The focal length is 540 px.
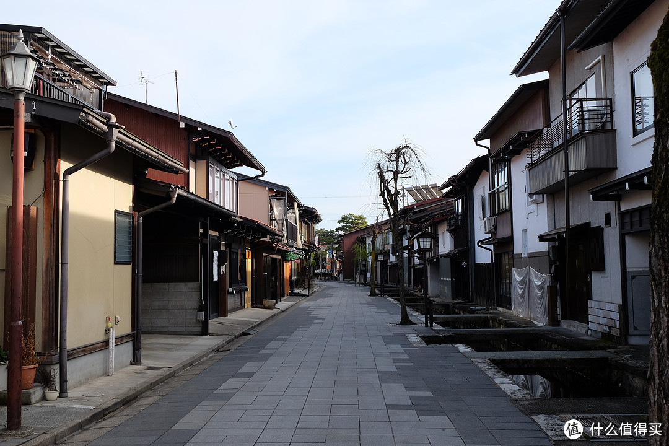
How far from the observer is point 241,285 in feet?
82.9

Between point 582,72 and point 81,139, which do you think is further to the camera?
point 582,72

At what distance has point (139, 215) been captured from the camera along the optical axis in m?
11.5

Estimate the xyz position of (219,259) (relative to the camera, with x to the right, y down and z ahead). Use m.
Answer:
(-4.40, 1.39, 20.77)

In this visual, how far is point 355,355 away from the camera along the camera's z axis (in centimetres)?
1245

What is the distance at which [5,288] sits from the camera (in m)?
7.97

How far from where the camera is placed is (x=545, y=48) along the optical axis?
53.1ft

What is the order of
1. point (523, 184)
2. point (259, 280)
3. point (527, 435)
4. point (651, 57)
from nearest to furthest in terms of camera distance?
point (651, 57) < point (527, 435) < point (523, 184) < point (259, 280)

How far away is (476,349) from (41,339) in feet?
36.4

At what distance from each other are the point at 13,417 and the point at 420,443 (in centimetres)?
464

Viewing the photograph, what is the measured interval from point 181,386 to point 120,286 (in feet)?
8.05

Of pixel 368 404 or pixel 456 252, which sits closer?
pixel 368 404

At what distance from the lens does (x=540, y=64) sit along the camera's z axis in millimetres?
17375

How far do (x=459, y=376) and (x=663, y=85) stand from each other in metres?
6.76

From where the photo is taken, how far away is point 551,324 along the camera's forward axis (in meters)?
17.1

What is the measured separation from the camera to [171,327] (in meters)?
16.4

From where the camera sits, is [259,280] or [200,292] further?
[259,280]

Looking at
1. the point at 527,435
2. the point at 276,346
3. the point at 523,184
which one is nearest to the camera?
the point at 527,435

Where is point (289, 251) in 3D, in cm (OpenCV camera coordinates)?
(-303, 190, 3659)

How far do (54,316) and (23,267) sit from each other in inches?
34.3

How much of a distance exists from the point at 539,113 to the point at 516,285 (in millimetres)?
6685

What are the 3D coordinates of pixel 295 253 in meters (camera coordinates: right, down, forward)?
(-2.70, 2.09, 37.81)

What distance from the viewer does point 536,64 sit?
17.4m
